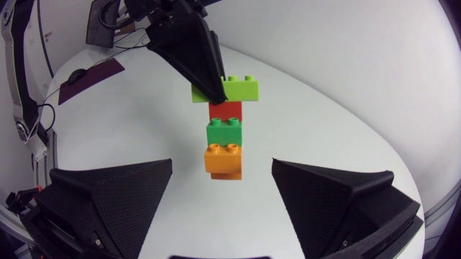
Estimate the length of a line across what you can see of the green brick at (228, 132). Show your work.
Real span ~ 3.0 cm
Edge pixels: (207, 132), (241, 132)
Span in pixels = 241 - 207 = 34 px
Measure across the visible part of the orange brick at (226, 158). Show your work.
Real span ~ 2.9 cm
Edge pixels: (204, 158), (240, 158)
Span in pixels = 240 - 204 = 36 px
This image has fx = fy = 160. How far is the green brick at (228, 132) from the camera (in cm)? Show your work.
Distance = focal length * real span / span in pixels = 160 * 3.0 / 34 = 14.1 cm
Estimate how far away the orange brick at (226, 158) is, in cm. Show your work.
Distance = focal length * real span / span in pixels = 160 * 2.9 / 36 = 12.9 cm
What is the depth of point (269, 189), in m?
0.285
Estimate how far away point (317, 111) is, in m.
0.480
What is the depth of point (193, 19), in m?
0.103
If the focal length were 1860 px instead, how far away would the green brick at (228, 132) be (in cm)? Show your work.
Distance = focal length * real span / span in pixels = 1860 * 3.0 / 34 = 164.1 cm
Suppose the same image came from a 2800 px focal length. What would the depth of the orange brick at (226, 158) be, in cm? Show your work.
Distance = focal length * real span / span in pixels = 2800 * 2.9 / 36 = 225.6 cm
